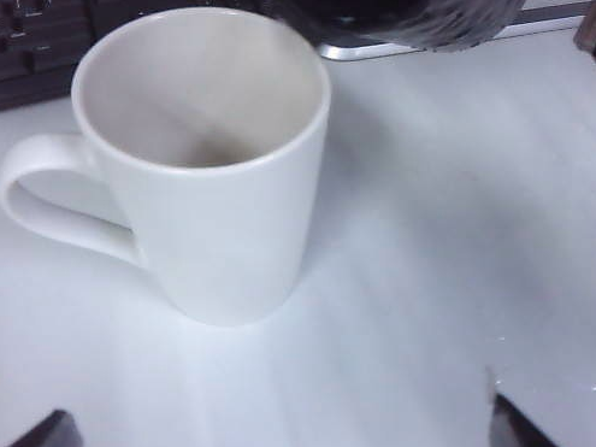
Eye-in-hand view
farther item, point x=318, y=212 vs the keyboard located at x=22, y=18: the keyboard located at x=22, y=18
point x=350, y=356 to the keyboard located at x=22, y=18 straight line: 11.5 in
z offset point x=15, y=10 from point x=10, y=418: 4.6 in
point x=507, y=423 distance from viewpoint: 3.4 in
